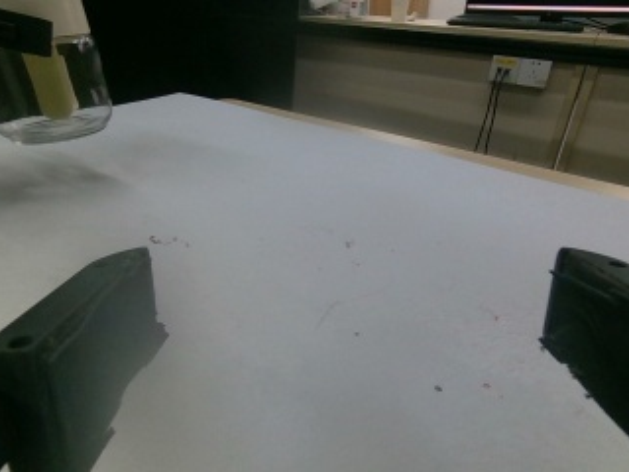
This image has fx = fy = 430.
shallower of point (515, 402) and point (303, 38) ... Point (515, 402).
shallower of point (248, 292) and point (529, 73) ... Point (248, 292).
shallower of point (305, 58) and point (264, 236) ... Point (264, 236).
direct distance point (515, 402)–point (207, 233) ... 0.21 meters.
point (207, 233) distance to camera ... 0.30 meters.
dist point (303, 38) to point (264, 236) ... 1.54 meters.
